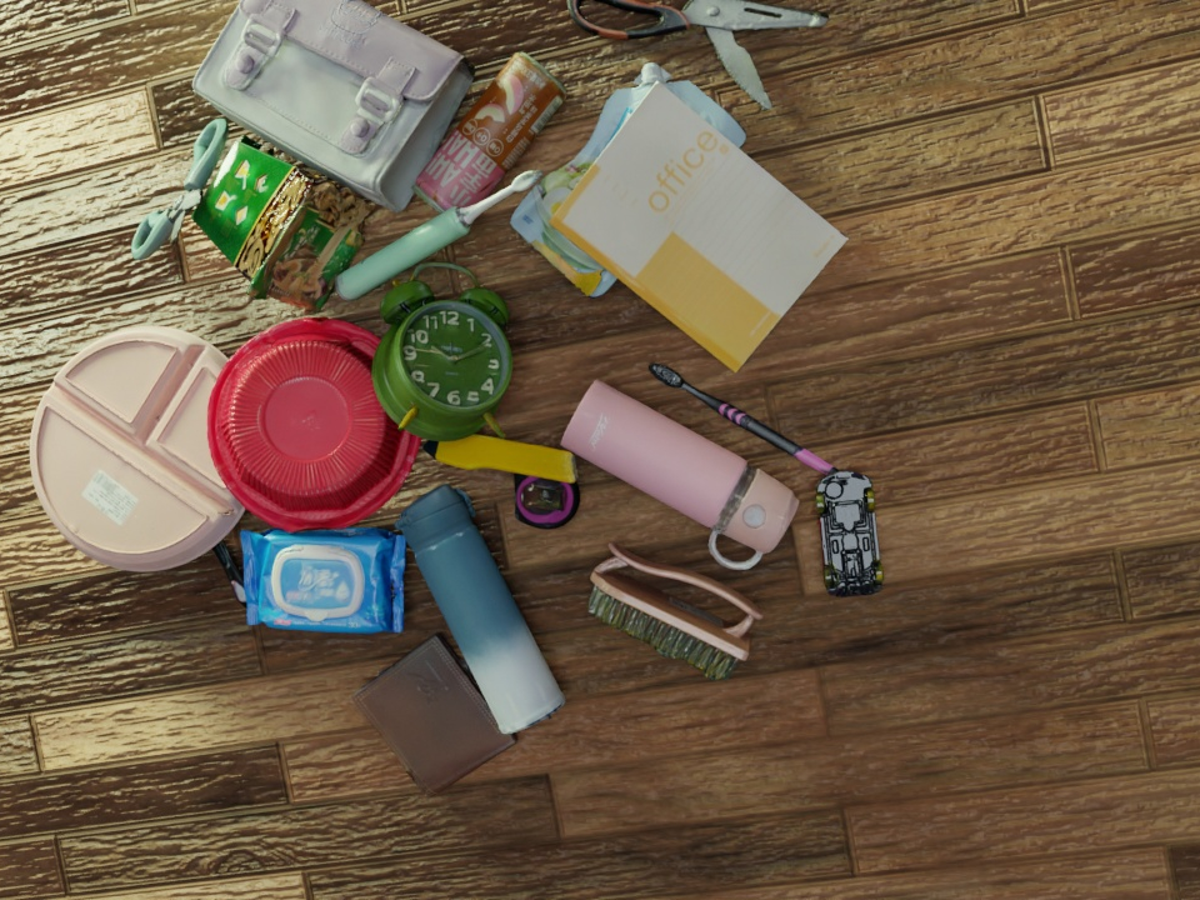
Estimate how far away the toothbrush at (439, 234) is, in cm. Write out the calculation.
Edge pixels: (337, 293), (540, 171)
Actual span parallel to the image plane ≈ 20.0 cm
Span in pixels = sqrt((540 - 337)^2 + (293 - 171)^2) = 237 px
Focal length ≈ 1150 px
Depth = focal length * actual span / span in pixels = 1150 * 20.0 / 237 = 97.0 cm
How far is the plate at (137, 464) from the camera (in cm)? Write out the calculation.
Edge pixels: (137, 326), (136, 572)
Actual span parallel to the image plane ≈ 22.7 cm
Span in pixels = sqrt((137 - 136)^2 + (572 - 326)^2) = 246 px
Depth = focal length * actual span / span in pixels = 1150 * 22.7 / 246 = 106.1 cm
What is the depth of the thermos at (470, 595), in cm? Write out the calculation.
Edge pixels: (423, 496), (536, 724)
Actual span parallel to the image plane ≈ 22.3 cm
Span in pixels = sqrt((536 - 423)^2 + (724 - 496)^2) = 254 px
Depth = focal length * actual span / span in pixels = 1150 * 22.3 / 254 = 101.0 cm
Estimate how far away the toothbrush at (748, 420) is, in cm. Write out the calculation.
Edge pixels: (649, 364), (831, 473)
Actual span parallel to the image plane ≈ 18.0 cm
Span in pixels = sqrt((831 - 649)^2 + (473 - 364)^2) = 212 px
Depth = focal length * actual span / span in pixels = 1150 * 18.0 / 212 = 97.6 cm
